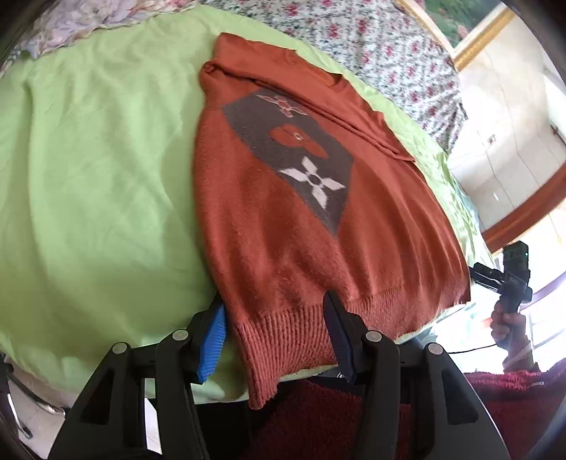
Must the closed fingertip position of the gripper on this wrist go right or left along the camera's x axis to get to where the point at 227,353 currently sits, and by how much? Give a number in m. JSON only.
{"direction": "left", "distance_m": 0.029}

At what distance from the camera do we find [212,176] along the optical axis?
0.485ft

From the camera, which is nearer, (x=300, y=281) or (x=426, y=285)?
(x=300, y=281)

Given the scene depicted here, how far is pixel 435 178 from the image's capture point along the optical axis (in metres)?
0.58

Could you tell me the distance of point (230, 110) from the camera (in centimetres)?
20.1

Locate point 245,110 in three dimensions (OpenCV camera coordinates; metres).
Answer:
(-0.037, -0.143, 0.213)

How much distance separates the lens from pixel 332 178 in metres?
0.22

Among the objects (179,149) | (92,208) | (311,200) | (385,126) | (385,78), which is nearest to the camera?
(92,208)

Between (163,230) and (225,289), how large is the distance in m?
0.05

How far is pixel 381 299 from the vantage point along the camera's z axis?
0.555 ft

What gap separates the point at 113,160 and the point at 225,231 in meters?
0.10

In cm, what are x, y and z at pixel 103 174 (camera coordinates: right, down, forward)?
(-11.7, -4.2, 10.7)

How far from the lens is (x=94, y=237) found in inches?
3.63

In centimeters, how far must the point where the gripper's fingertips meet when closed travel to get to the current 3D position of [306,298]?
1.8

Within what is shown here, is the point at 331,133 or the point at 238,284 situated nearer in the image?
the point at 238,284

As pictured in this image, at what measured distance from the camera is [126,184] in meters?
0.12

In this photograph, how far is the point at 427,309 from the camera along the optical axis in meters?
0.21

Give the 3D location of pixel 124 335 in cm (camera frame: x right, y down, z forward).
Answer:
(-8.1, 5.1, 8.6)

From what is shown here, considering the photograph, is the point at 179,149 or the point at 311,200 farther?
the point at 311,200

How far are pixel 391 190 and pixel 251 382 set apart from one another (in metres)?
0.28

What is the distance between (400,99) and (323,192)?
816mm

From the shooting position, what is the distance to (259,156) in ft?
0.60

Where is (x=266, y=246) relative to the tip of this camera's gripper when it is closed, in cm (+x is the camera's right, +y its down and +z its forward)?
(-0.8, -2.9, 1.1)

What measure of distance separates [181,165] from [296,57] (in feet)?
1.55

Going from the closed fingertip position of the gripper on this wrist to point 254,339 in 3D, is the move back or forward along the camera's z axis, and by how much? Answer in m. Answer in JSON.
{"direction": "back", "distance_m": 0.020}

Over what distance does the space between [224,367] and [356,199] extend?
0.20 metres

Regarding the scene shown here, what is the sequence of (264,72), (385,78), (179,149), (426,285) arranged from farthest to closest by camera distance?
(385,78) → (264,72) → (426,285) → (179,149)
